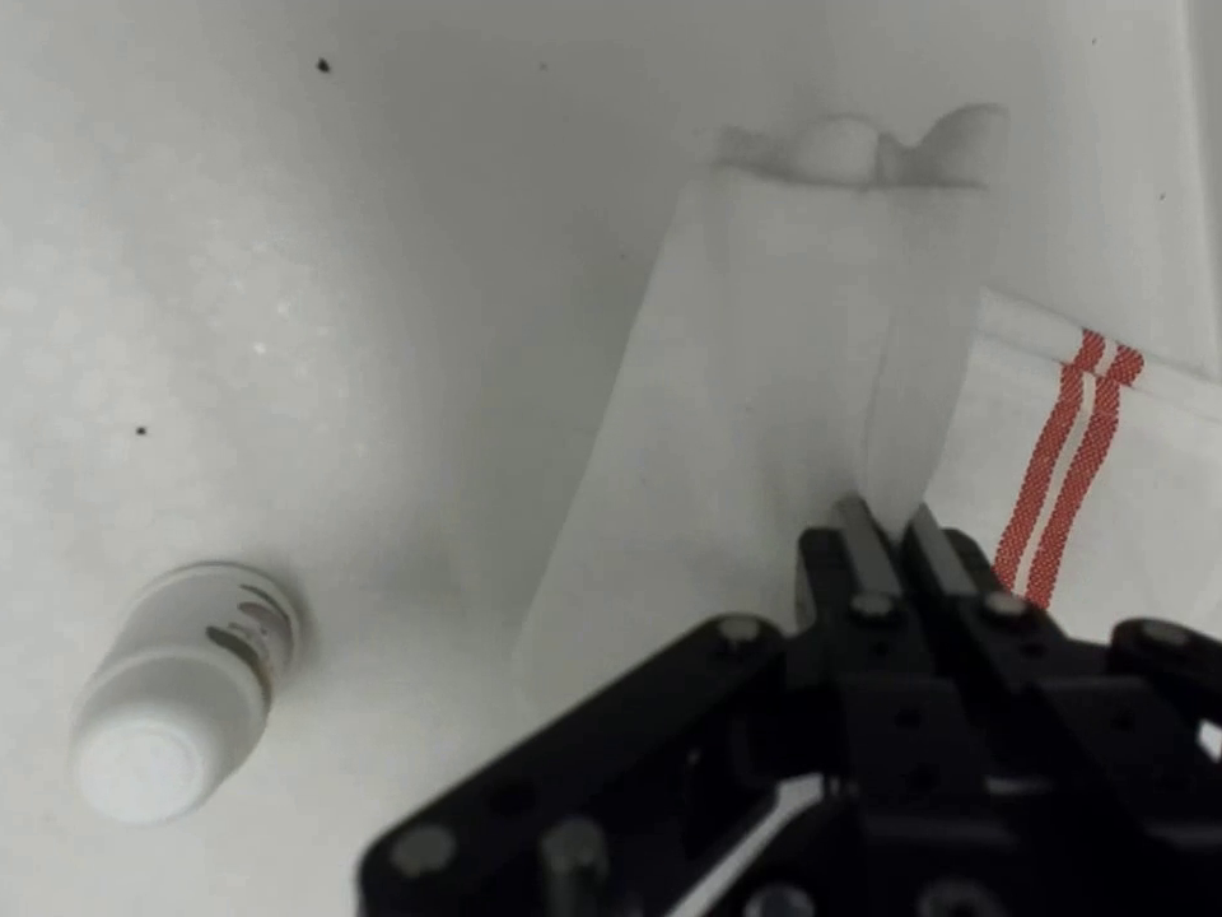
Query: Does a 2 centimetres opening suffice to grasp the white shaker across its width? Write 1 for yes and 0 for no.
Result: 0
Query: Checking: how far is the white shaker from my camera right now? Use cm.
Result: 20.7 centimetres
